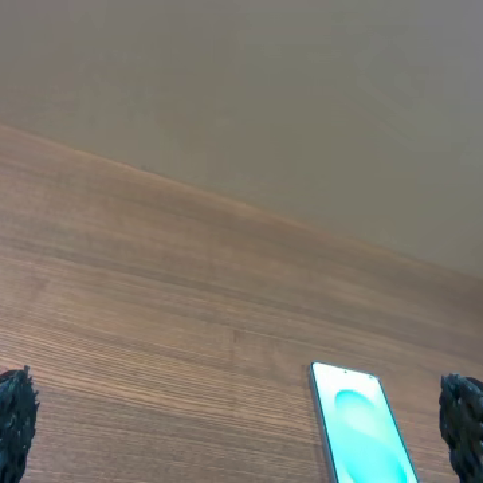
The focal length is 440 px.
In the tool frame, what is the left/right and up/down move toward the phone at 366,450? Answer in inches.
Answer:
3.6 inches to the right, then 8.3 inches down
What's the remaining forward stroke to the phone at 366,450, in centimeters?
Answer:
Around 15.2 centimeters
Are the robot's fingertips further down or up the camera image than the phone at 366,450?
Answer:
Up
